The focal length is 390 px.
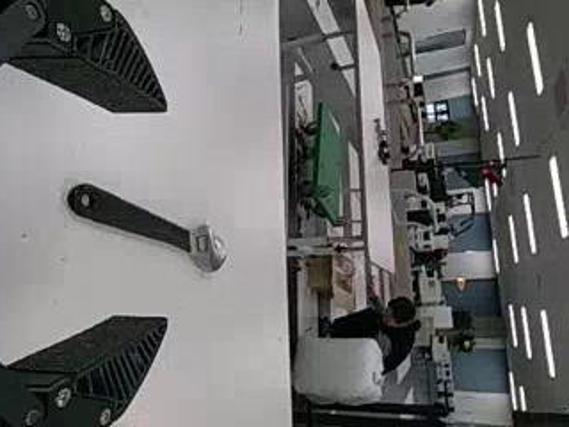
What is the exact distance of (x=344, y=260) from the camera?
125.13 inches

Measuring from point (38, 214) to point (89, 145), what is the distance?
7.0cm

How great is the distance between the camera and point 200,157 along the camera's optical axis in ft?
1.44

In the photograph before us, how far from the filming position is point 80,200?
0.29m

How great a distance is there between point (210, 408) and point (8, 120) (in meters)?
0.32

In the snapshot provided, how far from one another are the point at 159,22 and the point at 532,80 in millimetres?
7826

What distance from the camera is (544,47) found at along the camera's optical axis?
5.63 m

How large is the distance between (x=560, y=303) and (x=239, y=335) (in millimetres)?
7394

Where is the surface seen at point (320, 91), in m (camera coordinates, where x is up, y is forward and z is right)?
(1.148, 3.616, 0.346)

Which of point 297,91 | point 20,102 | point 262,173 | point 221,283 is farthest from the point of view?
point 297,91

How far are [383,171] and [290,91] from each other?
1.44m

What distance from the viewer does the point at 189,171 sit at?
0.42 m

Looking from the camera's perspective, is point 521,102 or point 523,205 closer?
point 521,102

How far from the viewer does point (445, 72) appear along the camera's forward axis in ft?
32.86

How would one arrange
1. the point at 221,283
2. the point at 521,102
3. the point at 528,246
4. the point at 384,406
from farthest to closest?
the point at 528,246, the point at 521,102, the point at 384,406, the point at 221,283

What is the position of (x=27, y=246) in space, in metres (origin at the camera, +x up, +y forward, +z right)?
(-0.021, 0.253, -0.163)

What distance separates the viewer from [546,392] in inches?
293.18

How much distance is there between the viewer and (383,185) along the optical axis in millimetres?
1694

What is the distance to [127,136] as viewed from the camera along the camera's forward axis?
343mm

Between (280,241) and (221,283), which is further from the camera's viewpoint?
(280,241)

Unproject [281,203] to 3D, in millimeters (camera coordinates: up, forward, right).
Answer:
(16, 630, -4)

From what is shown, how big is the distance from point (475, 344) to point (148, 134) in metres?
12.63

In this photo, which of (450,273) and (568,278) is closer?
(568,278)
